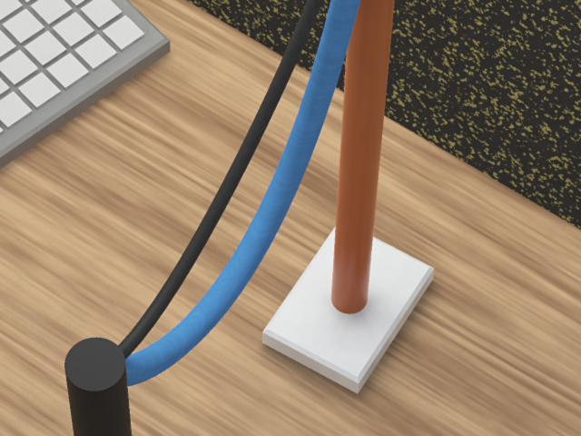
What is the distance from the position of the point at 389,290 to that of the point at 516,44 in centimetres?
33.4

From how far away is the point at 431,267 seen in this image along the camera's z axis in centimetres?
122.5

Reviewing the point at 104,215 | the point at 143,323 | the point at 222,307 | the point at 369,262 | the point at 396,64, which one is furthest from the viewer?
the point at 396,64

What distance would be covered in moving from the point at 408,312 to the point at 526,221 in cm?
8.6

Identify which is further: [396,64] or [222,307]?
[396,64]

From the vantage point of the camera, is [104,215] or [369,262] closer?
[369,262]

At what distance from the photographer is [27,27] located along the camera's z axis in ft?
4.246

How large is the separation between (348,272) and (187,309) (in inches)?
3.84

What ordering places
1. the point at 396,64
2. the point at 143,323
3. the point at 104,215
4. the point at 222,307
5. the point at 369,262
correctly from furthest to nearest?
the point at 396,64 → the point at 104,215 → the point at 369,262 → the point at 222,307 → the point at 143,323

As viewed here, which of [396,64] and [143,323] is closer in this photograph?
[143,323]

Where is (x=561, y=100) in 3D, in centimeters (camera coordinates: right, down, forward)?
(17.0, -7.4, 152.0)

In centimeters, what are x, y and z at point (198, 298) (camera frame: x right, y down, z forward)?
(-4.7, 4.1, 123.0)

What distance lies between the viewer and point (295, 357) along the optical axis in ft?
3.960

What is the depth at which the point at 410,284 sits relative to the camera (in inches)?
47.97

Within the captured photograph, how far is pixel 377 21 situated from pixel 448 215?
276mm

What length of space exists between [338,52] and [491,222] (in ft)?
0.985

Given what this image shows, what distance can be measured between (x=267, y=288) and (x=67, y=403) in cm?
11.9

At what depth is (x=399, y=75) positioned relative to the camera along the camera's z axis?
5.297 feet

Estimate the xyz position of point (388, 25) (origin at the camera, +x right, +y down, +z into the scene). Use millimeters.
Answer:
(40, -80, 1005)

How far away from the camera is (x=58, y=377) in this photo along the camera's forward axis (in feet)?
3.953

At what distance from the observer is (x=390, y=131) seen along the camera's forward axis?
4.213 feet

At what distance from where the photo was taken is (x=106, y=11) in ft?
4.268

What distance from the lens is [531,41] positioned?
1.493 metres
